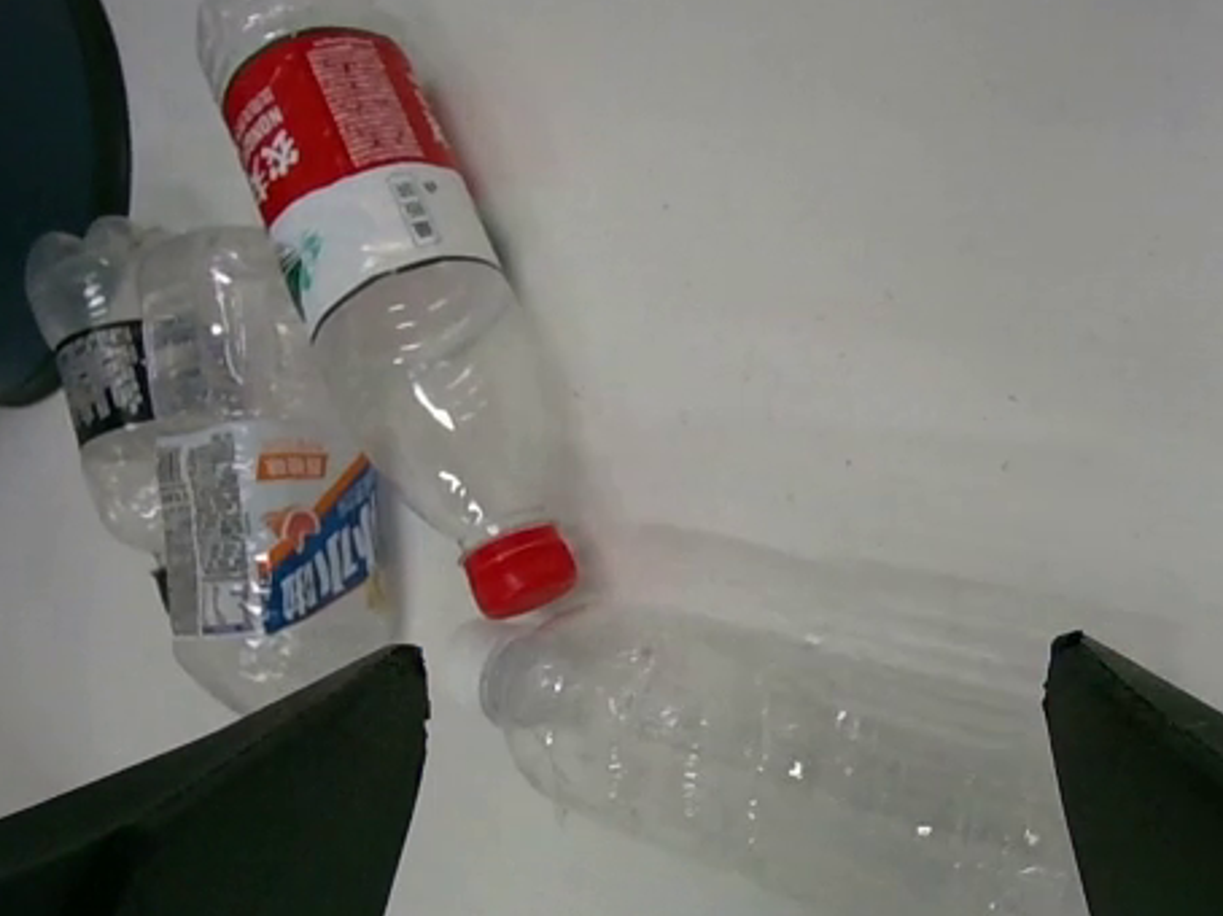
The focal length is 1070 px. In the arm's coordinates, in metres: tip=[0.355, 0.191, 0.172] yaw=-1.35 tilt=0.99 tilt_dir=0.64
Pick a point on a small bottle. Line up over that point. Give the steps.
Small bottle: at (424, 343)
Going straight down, the gripper lands at: (1047, 597)
Gap right in the image ≈ -0.171 m
Gap up in the image ≈ 0.073 m
Image right, in the arm's axes = (cos(yaw), sin(yaw)) = (cos(-1.35), sin(-1.35)) = (0.219, -0.976)
Image up, in the arm's axes = (-sin(yaw), cos(yaw)) = (0.976, 0.219)
Move = gap right × image right + gap up × image up = -0.171 × (0.219, -0.976) + 0.073 × (0.976, 0.219) = (0.034, 0.183) m
Goal = tip + move = (0.355, 0.191) + (0.034, 0.183) = (0.389, 0.374) m
Distance to move = √(0.034² + 0.183²) = 0.186 m
Lined up before the move (within 0.02 m)? 0.186 ≥ 0.02, so no
